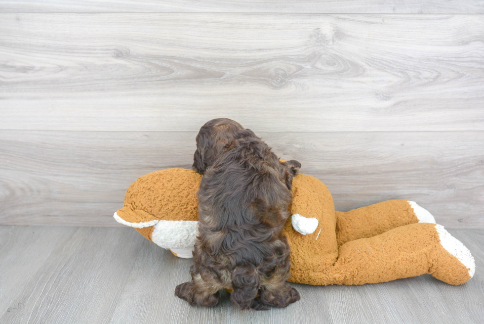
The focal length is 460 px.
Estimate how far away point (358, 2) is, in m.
0.79
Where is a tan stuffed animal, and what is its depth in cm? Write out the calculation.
Location: (311, 233)
Edge pixels: (126, 201), (472, 257)
Size in pixels = √((472 − 126)² + (257 − 201)²) = 351 px
Real size ≈ 56.0 cm
Distance = focal length × real size / size in pixels = 460 × 56.0 / 351 = 73.4 cm
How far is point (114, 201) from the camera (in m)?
0.91
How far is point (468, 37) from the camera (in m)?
0.80
